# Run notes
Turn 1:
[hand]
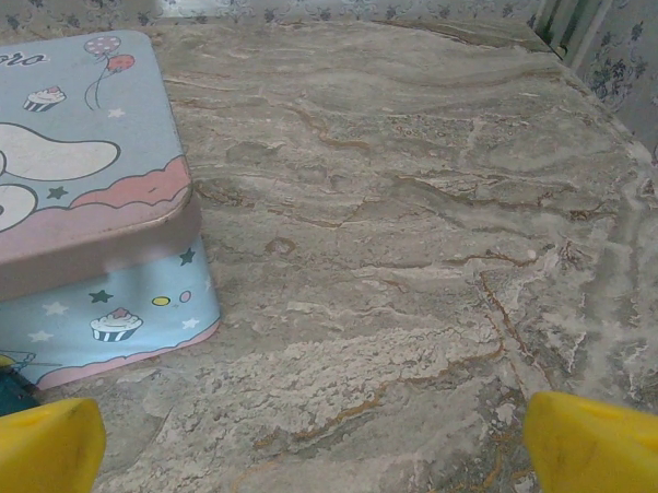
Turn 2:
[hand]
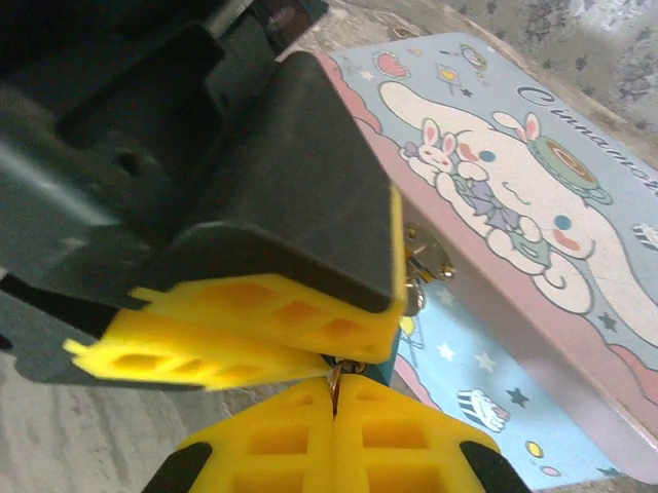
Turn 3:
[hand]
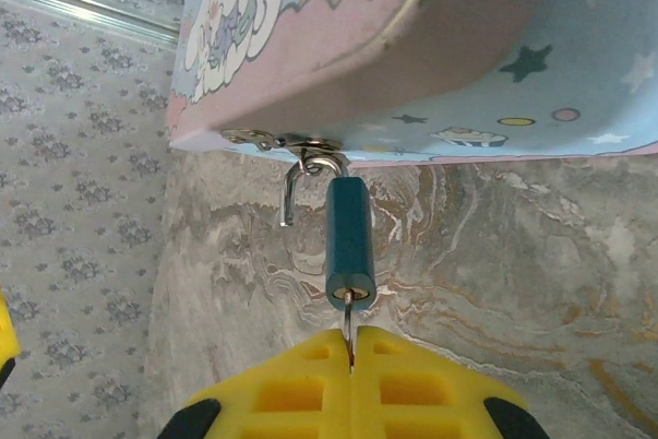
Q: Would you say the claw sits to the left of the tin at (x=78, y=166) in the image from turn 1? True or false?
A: false
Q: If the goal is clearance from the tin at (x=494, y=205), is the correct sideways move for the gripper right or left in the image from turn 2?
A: left
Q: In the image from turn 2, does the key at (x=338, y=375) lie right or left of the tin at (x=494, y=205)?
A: left
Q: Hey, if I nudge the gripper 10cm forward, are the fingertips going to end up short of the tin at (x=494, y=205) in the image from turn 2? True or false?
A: false
